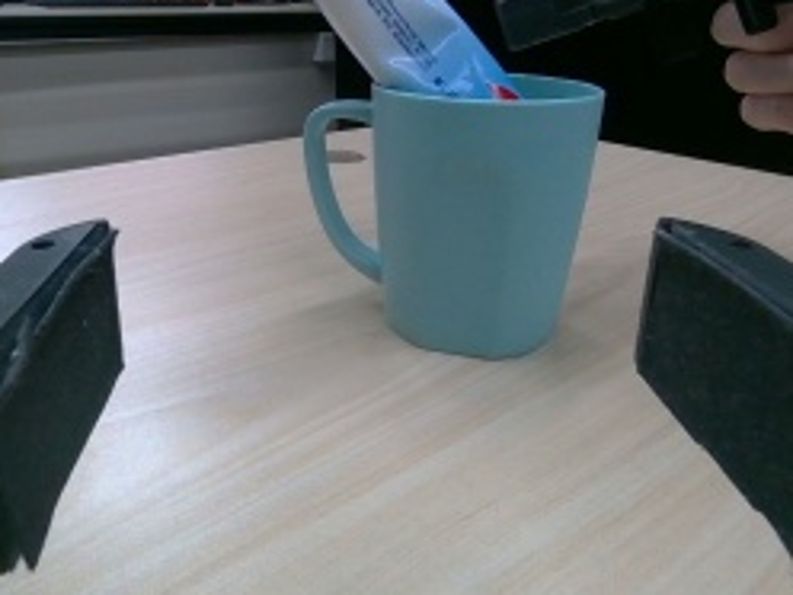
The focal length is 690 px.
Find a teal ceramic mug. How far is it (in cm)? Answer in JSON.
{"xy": [481, 164], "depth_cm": 24.2}
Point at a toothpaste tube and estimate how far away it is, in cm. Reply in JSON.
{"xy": [398, 23], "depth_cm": 26.1}
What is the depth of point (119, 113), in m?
1.562
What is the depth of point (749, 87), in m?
0.284
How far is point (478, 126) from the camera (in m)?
0.236
